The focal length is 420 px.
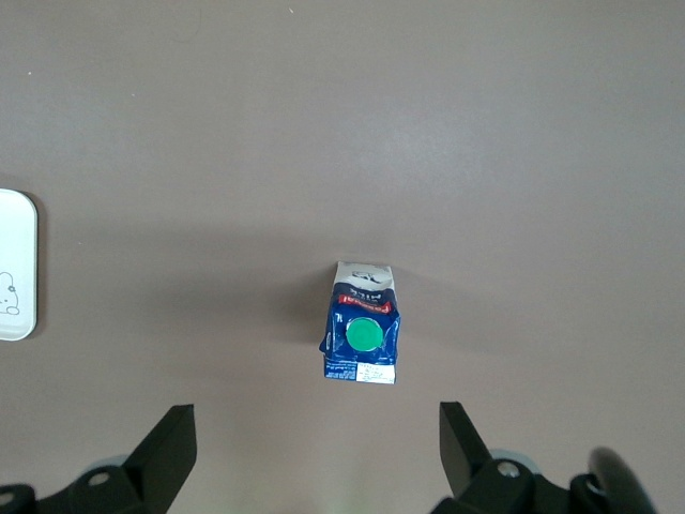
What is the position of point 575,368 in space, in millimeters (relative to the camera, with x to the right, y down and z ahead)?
(345, 165, 616)

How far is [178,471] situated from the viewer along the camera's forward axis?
0.442 feet

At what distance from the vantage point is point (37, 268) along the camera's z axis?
23.46 inches

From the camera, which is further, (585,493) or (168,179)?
(168,179)

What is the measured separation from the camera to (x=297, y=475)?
65.2cm

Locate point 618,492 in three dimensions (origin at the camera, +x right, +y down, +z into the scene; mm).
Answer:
(62, 53, 94)

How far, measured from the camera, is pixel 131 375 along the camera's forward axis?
62.4cm

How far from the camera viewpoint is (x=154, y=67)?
549mm

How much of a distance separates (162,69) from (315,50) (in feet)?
0.677

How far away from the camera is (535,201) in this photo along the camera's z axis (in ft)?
1.884

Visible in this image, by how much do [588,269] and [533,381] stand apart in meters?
0.185

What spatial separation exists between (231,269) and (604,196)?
53.4 cm

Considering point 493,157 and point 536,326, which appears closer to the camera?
point 493,157

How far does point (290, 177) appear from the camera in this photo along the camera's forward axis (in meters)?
0.572

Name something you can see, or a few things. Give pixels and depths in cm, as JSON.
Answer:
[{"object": "milk", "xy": [362, 338], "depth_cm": 39.6}]

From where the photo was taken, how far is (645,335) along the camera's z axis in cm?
60.6

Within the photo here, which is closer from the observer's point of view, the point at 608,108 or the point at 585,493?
the point at 585,493

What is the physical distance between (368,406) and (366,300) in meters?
0.257
